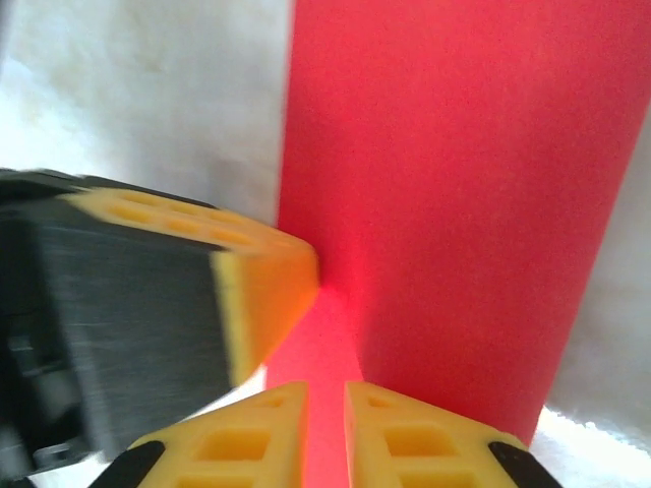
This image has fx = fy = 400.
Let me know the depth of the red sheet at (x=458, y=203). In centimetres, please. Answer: roughly 9.3cm
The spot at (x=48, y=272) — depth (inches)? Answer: roughly 2.8in
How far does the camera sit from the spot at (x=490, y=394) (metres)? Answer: roughly 0.098m
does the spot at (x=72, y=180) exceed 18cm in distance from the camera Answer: no
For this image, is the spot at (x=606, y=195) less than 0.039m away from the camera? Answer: no
